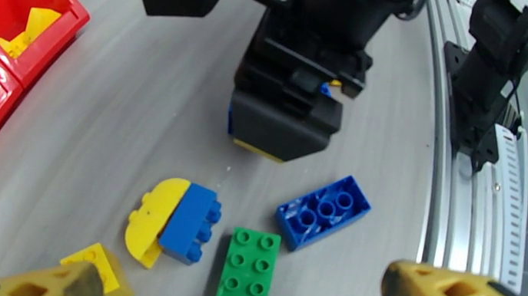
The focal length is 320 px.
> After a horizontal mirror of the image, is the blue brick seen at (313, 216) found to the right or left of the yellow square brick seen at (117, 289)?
left
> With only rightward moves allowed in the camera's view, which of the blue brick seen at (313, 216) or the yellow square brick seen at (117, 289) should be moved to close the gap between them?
the yellow square brick
